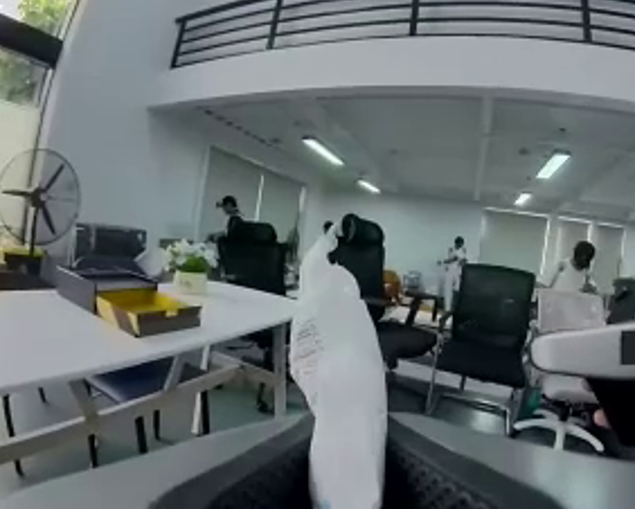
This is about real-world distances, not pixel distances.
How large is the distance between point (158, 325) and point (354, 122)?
4075mm

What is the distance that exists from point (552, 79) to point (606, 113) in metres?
1.070

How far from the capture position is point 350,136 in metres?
4.660

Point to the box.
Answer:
[149, 311]

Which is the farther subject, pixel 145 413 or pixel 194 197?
pixel 194 197

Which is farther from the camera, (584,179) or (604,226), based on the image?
(604,226)

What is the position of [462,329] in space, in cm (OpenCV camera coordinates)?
(91.8, 48.7, 201.4)

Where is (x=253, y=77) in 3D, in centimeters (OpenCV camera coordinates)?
(-67.0, -178.3, 318.6)

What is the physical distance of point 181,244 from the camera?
4.028 feet

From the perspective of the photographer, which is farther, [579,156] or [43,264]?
[579,156]

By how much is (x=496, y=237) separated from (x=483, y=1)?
165.66 inches

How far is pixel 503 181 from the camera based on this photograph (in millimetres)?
5135

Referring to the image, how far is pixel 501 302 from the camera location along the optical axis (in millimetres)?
1939

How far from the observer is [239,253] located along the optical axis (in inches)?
91.50

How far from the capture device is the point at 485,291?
2007 millimetres

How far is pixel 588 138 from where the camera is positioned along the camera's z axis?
3.076 meters

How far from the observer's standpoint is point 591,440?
1.382 metres

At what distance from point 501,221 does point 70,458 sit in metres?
6.371
